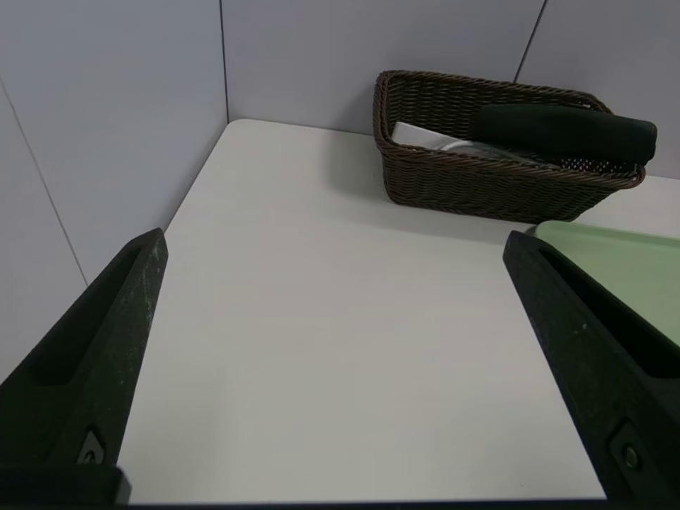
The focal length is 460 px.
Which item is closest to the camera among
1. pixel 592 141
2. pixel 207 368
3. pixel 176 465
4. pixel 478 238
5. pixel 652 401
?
pixel 652 401

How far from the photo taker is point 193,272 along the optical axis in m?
0.47

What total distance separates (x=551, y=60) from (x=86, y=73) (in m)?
0.55

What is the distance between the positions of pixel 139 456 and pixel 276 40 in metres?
0.53

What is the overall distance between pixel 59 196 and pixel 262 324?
0.675ft

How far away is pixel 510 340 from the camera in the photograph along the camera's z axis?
45.3cm

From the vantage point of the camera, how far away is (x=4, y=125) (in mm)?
261

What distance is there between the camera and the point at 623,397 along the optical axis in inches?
3.24

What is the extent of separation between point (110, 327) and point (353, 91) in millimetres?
632

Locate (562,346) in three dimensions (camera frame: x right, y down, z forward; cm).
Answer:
(4.7, 2.0, 10.1)

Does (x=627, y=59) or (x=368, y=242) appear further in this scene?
(x=627, y=59)

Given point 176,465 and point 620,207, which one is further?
point 620,207

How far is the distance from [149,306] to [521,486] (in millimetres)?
349

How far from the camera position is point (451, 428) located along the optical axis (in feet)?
1.25

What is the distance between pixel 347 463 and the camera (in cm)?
35.0

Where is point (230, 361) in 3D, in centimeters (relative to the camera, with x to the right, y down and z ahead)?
(-9.8, 9.5, 40.0)

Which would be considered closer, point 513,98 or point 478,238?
point 478,238

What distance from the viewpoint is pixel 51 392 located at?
0.07 metres

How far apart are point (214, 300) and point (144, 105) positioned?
20.4 cm

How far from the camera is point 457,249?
540 millimetres

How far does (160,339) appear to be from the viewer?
408 mm

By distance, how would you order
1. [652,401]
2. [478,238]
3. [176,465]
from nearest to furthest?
[652,401], [176,465], [478,238]

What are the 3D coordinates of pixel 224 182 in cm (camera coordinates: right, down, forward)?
(-15.2, -9.4, 58.6)
